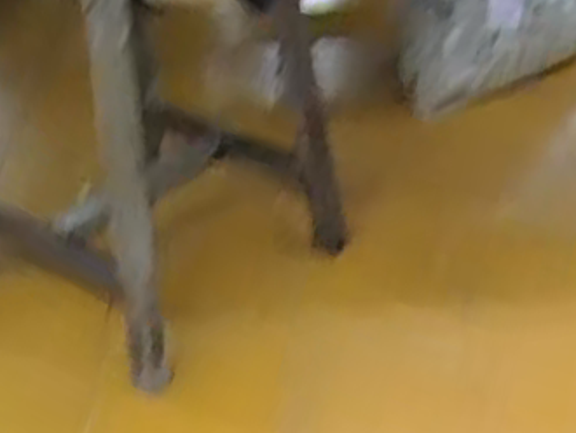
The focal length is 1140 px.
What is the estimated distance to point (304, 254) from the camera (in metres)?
1.404

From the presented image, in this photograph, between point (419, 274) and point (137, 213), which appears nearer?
point (137, 213)

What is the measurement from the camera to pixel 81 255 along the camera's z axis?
1165 mm

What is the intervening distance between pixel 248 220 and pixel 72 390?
35.2 cm

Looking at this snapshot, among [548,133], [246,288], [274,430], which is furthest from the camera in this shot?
[548,133]

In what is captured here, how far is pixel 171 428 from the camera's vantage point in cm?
110.7

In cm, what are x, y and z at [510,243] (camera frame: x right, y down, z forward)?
(29.2, 3.5, 150.9)

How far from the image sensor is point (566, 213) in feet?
4.944

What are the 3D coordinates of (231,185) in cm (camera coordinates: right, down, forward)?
(-6.7, -3.6, 135.5)

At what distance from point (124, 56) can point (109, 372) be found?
31.3cm

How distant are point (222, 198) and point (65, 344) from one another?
1.005 feet

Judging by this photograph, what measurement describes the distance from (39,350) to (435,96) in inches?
31.66

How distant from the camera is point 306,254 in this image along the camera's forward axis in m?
1.400

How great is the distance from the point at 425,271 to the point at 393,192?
111 mm

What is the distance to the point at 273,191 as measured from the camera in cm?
136.0

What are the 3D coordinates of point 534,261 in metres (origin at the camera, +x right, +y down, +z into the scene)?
(0.323, 0.058, 1.509)

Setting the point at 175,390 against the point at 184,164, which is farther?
the point at 184,164

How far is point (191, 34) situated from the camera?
63.23 inches

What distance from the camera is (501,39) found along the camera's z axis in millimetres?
1590

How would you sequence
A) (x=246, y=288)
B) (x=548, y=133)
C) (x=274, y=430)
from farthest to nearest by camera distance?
(x=548, y=133) > (x=246, y=288) > (x=274, y=430)

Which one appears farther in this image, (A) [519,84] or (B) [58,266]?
(A) [519,84]

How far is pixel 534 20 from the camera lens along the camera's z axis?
5.325 ft

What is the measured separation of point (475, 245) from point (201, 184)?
1.274 ft
